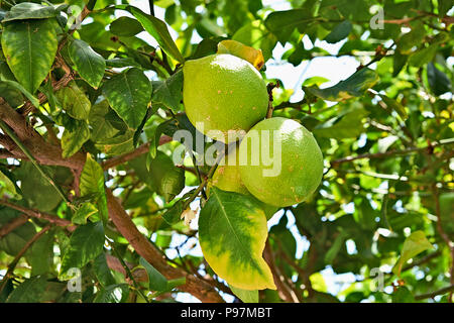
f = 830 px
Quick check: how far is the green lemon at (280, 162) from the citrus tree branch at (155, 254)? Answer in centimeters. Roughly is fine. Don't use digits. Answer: Twenty-seven centimetres.
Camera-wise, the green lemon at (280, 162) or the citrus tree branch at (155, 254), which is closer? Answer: The green lemon.
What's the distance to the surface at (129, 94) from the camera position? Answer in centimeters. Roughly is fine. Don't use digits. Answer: Sixty-one centimetres.
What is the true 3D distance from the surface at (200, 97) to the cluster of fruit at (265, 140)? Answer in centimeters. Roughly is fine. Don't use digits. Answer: Six centimetres.
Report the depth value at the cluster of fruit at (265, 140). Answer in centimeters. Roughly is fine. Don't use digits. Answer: Sixty-one centimetres.
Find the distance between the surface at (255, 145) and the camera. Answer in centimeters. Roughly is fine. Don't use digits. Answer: Sixty-one centimetres.
